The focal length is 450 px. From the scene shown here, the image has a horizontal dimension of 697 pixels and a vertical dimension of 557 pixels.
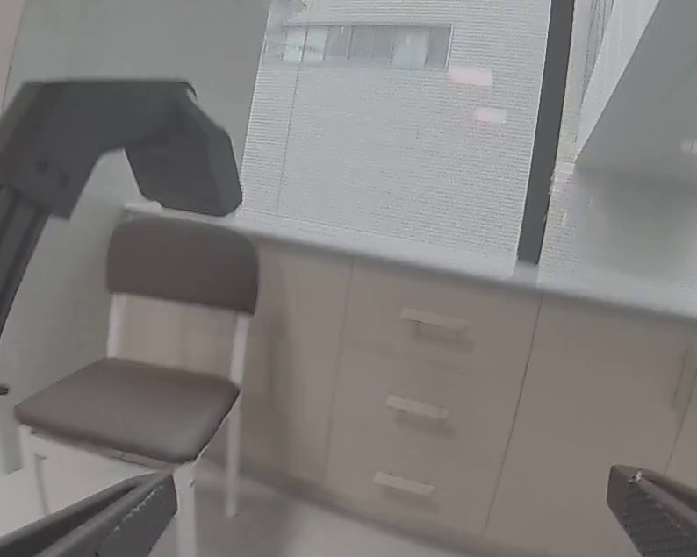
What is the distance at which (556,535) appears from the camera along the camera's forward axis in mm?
975

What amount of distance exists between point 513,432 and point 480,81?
113.4cm

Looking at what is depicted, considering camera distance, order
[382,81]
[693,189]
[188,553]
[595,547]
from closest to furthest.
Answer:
[188,553]
[595,547]
[693,189]
[382,81]

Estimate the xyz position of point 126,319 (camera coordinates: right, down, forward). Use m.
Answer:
(-0.744, 0.143, 1.450)

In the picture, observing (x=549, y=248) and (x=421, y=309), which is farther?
(x=549, y=248)

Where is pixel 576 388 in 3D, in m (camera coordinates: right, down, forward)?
(0.500, 0.248, 0.922)

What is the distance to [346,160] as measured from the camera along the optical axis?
168.9 centimetres

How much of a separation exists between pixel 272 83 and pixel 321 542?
5.506ft

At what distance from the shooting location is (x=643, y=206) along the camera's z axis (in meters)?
1.241

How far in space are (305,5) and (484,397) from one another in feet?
5.365

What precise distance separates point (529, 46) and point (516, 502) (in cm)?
139.1

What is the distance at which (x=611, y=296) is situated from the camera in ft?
2.860

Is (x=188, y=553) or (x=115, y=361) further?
(x=115, y=361)

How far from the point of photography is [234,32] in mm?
1623

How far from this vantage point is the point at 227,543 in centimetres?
108.9

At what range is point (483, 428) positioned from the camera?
1.021 m

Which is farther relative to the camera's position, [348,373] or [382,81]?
[382,81]

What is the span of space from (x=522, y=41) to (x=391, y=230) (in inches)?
31.93

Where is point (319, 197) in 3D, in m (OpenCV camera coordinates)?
(-0.115, -0.314, 1.755)

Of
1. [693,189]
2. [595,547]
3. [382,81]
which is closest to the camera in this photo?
[595,547]

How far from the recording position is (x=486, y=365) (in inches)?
39.36

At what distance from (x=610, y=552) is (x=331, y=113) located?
5.542ft

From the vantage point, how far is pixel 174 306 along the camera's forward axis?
1.357 metres
